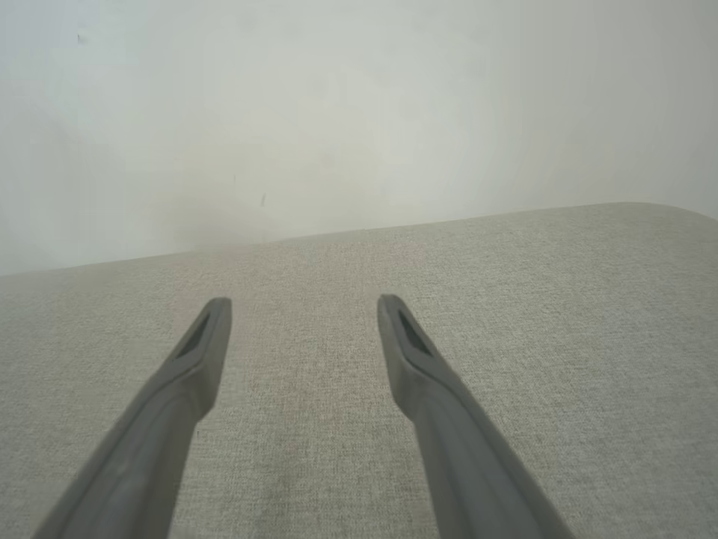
[request] Can you estimate how far pixel (363,242) is from pixel (223,408)?
A. 18.3 in
B. 8.8 in
[reply] B
[request] Distance of pixel (176,55) from the lens?
A. 18.1 in
B. 12.9 in
[reply] A
[request] Looking at this photo, what's the depth of pixel (223,408)?
A. 15.9 in
B. 1.5 in
C. 3.3 in
D. 7.3 in
[reply] D
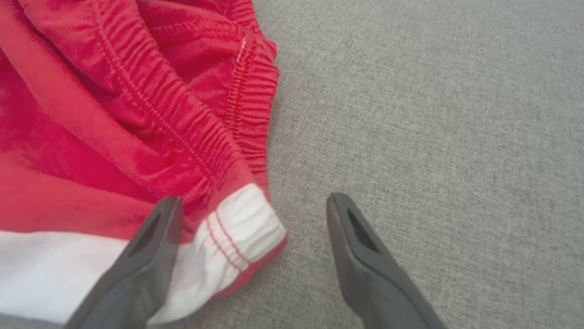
[request] Can you estimate how far pixel (582,321) is from pixel (27,61)?
A. 3.8 in
B. 12.9 in
C. 8.5 in
D. 5.7 in
[reply] C
[request] Distance of pixel (80,140) from the lens?
A. 3.0 in
B. 5.5 in
[reply] B
[request] Looking at this photo, what's the depth of pixel (153,21)?
A. 3.7 in
B. 5.8 in
[reply] B
